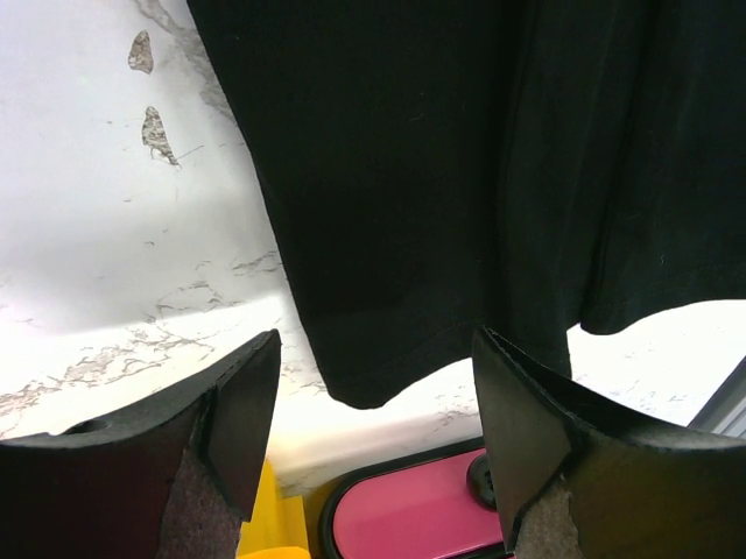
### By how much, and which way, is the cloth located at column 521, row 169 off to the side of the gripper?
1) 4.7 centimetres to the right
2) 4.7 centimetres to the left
1)

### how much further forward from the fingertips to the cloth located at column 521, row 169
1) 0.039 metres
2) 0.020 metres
1)

